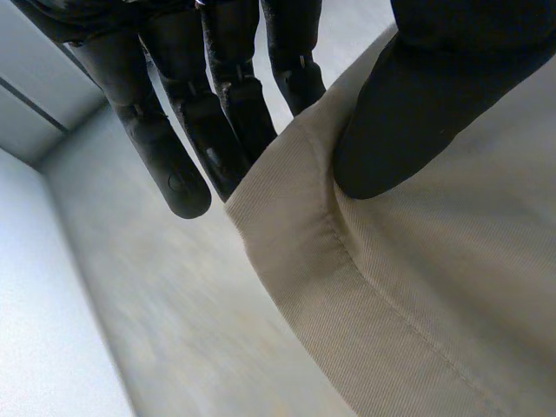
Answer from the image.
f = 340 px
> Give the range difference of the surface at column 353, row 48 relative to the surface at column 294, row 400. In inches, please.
5.6
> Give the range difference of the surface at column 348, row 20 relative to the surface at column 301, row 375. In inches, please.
6.3
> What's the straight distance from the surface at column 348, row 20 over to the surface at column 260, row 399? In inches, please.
28.2
